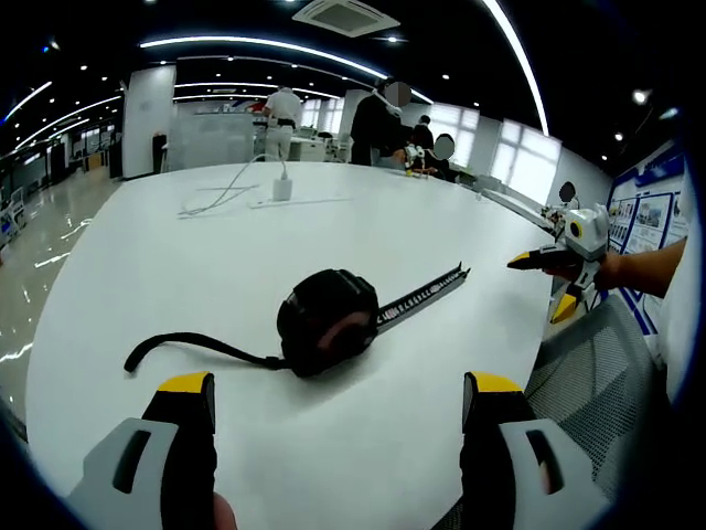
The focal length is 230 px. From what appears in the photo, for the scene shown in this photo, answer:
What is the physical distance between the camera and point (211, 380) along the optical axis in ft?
0.269

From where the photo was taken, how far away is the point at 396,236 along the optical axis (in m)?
0.487

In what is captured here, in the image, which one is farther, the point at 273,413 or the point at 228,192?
the point at 228,192

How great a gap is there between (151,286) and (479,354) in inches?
17.05

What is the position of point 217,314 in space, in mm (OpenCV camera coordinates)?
(-143, 51, 228)

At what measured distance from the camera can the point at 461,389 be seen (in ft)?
0.658

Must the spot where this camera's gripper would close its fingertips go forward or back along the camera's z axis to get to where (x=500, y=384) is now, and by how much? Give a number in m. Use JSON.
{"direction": "back", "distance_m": 0.032}

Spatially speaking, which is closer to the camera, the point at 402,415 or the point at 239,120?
the point at 402,415

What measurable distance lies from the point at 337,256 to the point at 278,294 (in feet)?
0.424

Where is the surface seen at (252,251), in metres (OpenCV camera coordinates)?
(-0.147, -0.026, 0.342)

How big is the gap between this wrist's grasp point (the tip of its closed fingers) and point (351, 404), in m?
0.084

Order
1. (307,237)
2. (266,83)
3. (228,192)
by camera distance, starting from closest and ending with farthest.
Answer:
(307,237), (228,192), (266,83)

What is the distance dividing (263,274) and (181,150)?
0.953 metres

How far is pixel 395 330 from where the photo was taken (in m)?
0.261

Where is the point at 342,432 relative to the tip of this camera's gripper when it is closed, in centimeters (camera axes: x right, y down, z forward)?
(-0.7, 7.2, 3.7)

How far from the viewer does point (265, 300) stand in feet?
0.861

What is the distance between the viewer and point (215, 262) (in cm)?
30.2

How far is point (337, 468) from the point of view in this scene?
0.126m

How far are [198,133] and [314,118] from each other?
6.034 metres

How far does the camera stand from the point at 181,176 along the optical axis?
26.49 inches

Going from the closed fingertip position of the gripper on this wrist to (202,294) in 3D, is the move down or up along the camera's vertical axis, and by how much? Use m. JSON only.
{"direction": "up", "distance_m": 0.026}

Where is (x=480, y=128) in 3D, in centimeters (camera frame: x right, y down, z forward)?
(320.8, -335.0, 420.6)

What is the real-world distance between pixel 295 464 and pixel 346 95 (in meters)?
7.223

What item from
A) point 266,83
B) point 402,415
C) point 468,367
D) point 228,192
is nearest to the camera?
point 402,415

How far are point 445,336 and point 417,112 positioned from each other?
703.3 centimetres

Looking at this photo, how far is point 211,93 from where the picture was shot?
4152mm

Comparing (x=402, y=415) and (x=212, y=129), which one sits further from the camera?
(x=212, y=129)
